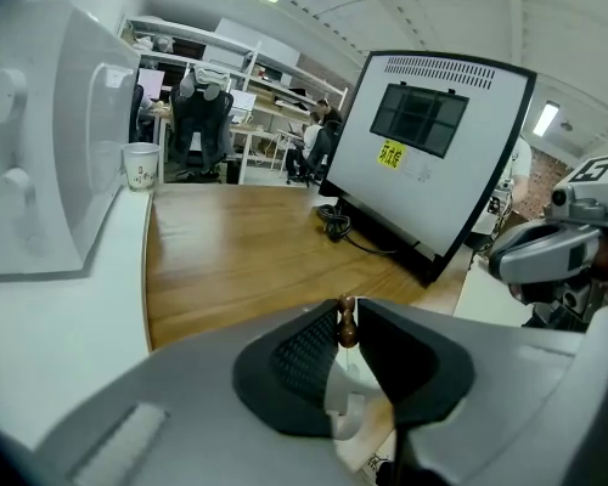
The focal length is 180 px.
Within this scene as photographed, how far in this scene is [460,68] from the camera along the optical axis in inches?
6.99

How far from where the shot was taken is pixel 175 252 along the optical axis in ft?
0.887

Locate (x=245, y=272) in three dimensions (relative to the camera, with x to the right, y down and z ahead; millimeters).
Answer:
(-90, 46, 283)

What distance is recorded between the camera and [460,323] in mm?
58

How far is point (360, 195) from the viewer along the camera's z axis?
1.469ft

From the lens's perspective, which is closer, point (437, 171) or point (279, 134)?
point (437, 171)

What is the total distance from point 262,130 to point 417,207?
3.111 meters

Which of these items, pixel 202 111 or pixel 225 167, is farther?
pixel 225 167

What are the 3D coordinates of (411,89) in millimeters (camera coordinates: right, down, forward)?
(226, -339, 273)

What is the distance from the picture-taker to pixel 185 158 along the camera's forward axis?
1.419m

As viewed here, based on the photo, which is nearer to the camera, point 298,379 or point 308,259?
point 298,379

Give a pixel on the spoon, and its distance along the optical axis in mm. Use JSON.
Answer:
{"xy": [345, 326], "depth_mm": 107}

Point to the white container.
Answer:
[339, 397]

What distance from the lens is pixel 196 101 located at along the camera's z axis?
111.0 centimetres

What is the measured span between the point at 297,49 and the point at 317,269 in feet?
14.678

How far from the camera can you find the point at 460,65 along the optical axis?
174mm

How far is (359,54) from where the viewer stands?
8.256 feet

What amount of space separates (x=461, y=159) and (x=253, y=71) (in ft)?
10.808

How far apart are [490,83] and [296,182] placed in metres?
2.975
